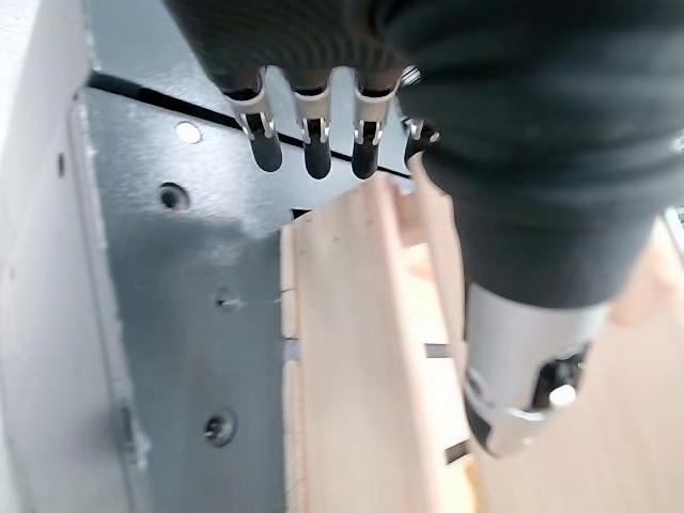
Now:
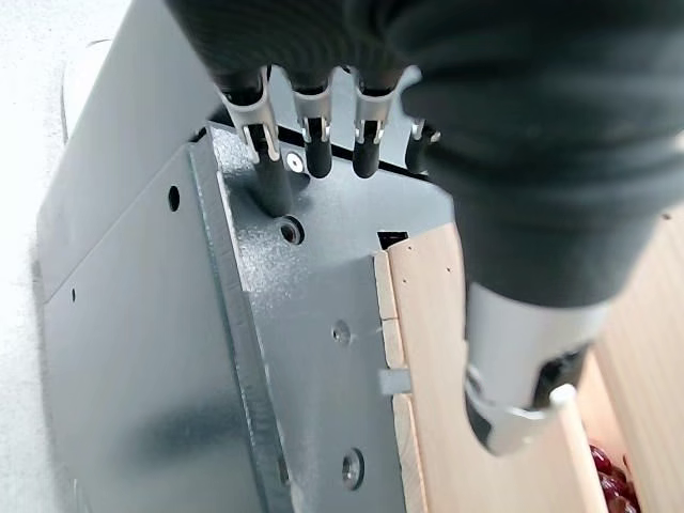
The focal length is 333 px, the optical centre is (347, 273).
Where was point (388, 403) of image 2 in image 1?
[278, 370]
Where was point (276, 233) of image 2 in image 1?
[151, 198]
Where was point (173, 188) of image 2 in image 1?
[61, 155]
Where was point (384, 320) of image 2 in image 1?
[283, 291]
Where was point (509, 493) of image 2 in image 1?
[366, 452]
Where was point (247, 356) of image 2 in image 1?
[107, 314]
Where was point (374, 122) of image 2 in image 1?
on the gripper
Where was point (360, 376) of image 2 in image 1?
[245, 343]
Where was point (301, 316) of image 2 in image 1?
[175, 280]
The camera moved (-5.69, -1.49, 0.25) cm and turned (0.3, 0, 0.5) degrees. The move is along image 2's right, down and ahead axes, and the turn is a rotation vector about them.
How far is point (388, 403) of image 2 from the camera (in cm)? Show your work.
Match in image 1: (278, 370)
Lens distortion: small
Corrected for the turn = (278, 370) rotated by (-0.3, 0, -0.5) degrees = (279, 372)
Shift in x = 279 - 388 = -109 px
Pixels from centre = 279 - 347 = -68 px
Depth = (focal length × move right - pixels from centre × move ahead) / shift = (333 × (-5.69) - (-68) × 0.25) / (-109) = (-1894.77 - (-17)) / (-109) = -1877.77 / (-109) = 17.2 cm
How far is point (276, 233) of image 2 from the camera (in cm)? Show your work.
Match in image 1: (151, 198)
Lens distortion: small
Corrected for the turn = (151, 198) rotated by (-0.3, 0, -0.5) degrees = (151, 202)
Shift in x = 151 - 276 = -125 px
Pixels from centre = 151 - 347 = -196 px
Depth = (focal length × move right - pixels from centre × move ahead) / shift = (333 × (-5.69) - (-196) × 0.25) / (-125) = (-1894.77 - (-49)) / (-125) = -1845.77 / (-125) = 14.8 cm
